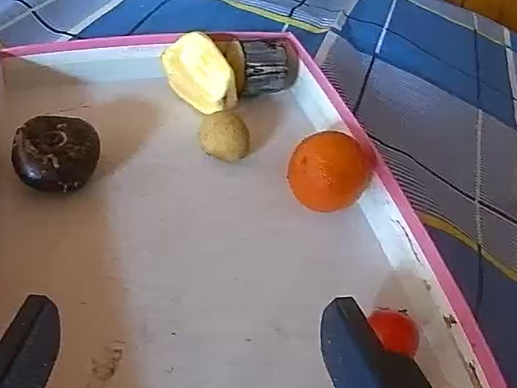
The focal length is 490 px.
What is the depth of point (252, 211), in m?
0.238
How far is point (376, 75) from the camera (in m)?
0.339
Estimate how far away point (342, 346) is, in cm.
9.9
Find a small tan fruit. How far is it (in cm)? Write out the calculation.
Location: (222, 136)
Edges: (199, 136), (250, 136)
Apparent size = 250 - 199 = 51 px
Physical size ~ 2.6 cm
Distance from the camera = focal length * physical size / apparent size = 490 * 2.6 / 51 = 25.0 cm
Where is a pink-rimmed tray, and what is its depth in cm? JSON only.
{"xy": [177, 240], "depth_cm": 22.3}
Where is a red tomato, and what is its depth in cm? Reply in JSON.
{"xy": [394, 330], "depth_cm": 17.4}
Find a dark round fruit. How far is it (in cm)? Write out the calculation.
Location: (55, 154)
Edges: (11, 151), (100, 157)
Apparent size = sqrt((100 - 11)**2 + (157 - 151)**2) = 89 px
Physical size ~ 4.3 cm
Distance from the camera = focal length * physical size / apparent size = 490 * 4.3 / 89 = 23.7 cm
